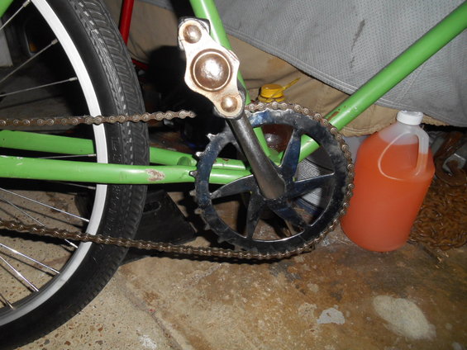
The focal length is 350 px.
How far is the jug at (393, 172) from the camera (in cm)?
72.8
